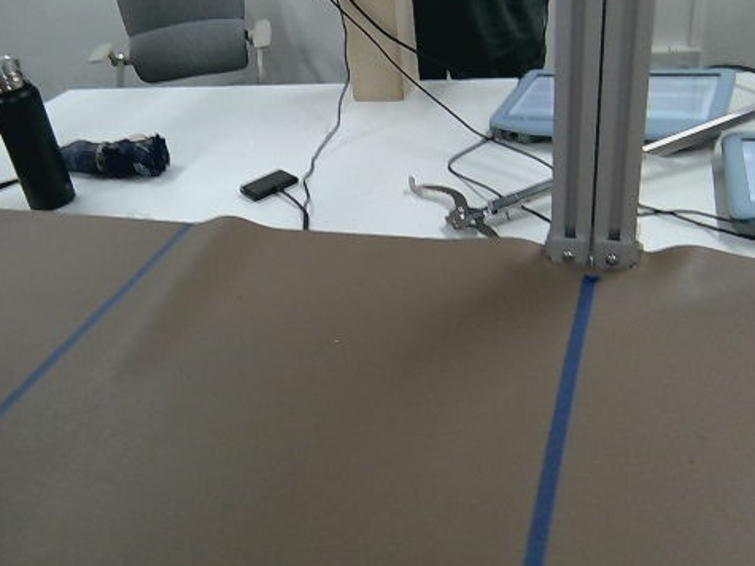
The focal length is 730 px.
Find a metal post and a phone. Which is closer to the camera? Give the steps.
Metal post: at (595, 67), depth ~ 49.7 cm
Phone: at (271, 183), depth ~ 103.8 cm
Comparison: 49.7 < 103.8
Closer to the camera: metal post
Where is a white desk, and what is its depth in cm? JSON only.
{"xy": [358, 132], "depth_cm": 116.8}
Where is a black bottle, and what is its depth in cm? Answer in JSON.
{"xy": [26, 132], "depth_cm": 104.0}
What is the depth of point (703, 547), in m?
0.372
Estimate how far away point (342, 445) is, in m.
0.472
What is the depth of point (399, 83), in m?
1.244
